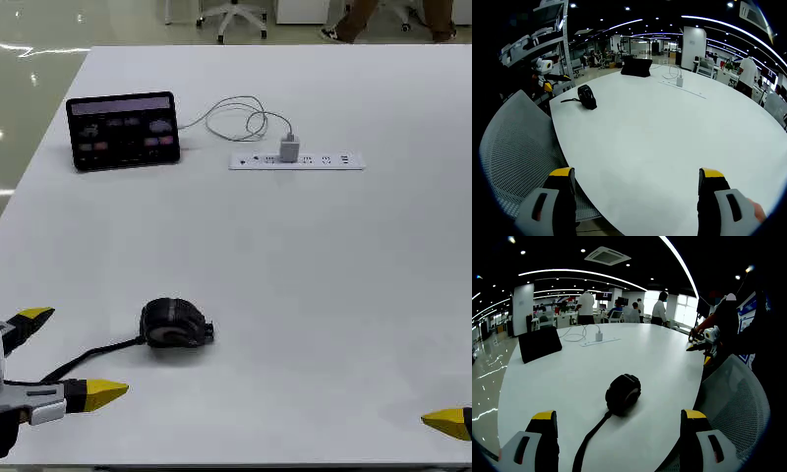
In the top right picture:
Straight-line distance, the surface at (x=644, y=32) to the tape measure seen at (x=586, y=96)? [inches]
Going straight from the surface at (x=644, y=32) to the tape measure seen at (x=586, y=96) covers 262.5 inches.
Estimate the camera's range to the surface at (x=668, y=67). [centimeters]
The surface at (x=668, y=67) lies at roughly 100.5 centimeters from the camera.
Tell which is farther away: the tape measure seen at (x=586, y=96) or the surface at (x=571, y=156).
Checking the tape measure seen at (x=586, y=96) against the surface at (x=571, y=156), the farther from the camera turns out to be the tape measure seen at (x=586, y=96).
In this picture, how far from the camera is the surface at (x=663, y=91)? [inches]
The surface at (x=663, y=91) is at a depth of 19.5 inches.
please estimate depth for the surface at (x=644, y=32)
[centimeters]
Along the camera's viewing axis, the surface at (x=644, y=32) is 453.0 centimeters out.
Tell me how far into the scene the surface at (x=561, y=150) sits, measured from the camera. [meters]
Seen from the camera, the surface at (x=561, y=150) lies at a depth of 0.261 meters.
